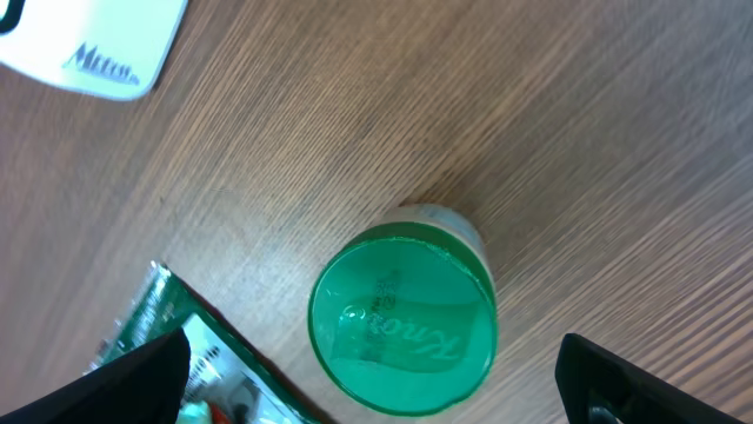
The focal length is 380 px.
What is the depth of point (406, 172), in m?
0.204
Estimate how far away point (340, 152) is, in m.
0.212
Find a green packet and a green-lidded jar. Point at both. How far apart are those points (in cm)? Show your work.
Green packet: at (237, 381), depth ≈ 23.9 cm
Green-lidded jar: at (404, 310), depth ≈ 12.4 cm
Offset in the image plane ≈ 12.1 cm
Depth offset = 23.9 - 12.4 = 11.5 cm
Total distance = sqrt(offset in the image plane^2 + depth offset^2) = sqrt(12.1^2 + 11.5^2) = 16.7 cm
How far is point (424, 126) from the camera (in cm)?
19.8
